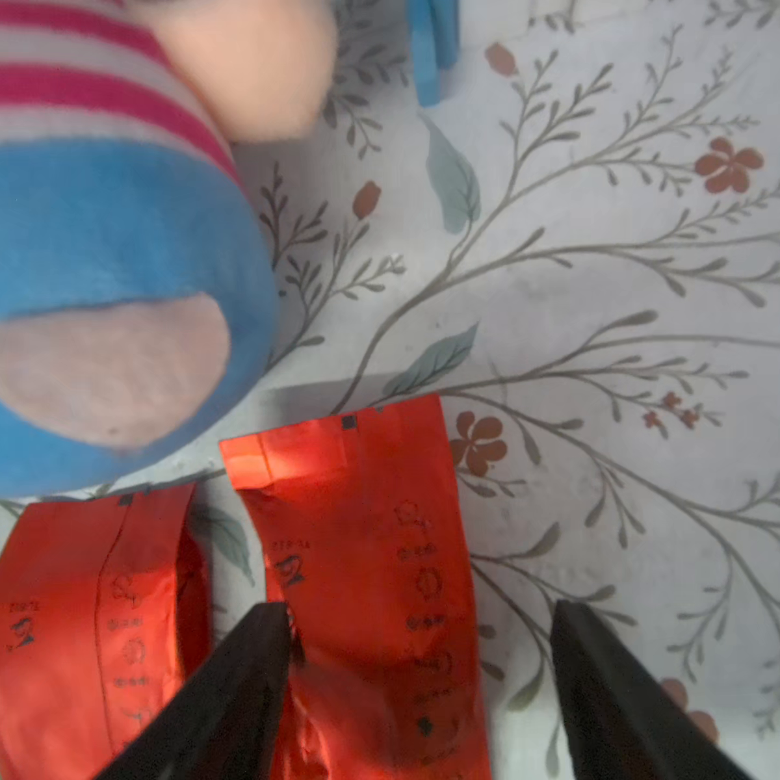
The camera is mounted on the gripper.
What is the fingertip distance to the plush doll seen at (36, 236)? roughly 9.4 cm
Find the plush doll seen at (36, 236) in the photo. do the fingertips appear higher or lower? lower
